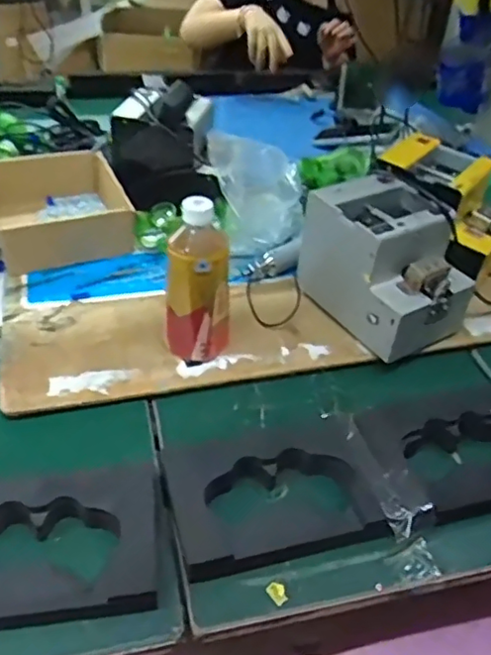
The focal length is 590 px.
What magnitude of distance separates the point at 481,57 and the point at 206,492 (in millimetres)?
1086

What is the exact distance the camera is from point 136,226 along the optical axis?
0.869m

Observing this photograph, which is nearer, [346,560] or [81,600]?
[81,600]

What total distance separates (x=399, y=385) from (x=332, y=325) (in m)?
0.123

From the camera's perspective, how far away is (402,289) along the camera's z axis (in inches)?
27.10

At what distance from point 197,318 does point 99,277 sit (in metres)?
0.220

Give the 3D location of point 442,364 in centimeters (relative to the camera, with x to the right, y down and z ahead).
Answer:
(24.5, 4.6, 73.3)

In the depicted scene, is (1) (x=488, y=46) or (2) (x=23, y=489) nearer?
(2) (x=23, y=489)

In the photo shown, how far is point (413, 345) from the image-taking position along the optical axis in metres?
0.700

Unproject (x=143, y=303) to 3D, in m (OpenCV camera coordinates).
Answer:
(-0.130, -0.030, 0.760)

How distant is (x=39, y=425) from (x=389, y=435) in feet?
1.187

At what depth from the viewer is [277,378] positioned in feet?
2.257

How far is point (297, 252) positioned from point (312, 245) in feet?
0.189

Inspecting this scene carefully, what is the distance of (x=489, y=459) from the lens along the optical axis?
1.973ft

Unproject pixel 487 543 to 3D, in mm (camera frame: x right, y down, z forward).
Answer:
(224, 200, 539)

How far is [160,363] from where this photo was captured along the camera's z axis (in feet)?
2.268

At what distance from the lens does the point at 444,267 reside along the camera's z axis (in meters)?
0.678

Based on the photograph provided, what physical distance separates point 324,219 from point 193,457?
12.77 inches

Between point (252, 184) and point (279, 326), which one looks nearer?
point (279, 326)

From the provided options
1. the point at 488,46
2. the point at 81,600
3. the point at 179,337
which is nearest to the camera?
the point at 81,600

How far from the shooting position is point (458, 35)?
48.65 inches

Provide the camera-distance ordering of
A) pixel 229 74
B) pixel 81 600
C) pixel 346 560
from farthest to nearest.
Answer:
1. pixel 229 74
2. pixel 346 560
3. pixel 81 600

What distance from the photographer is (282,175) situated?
0.931 metres
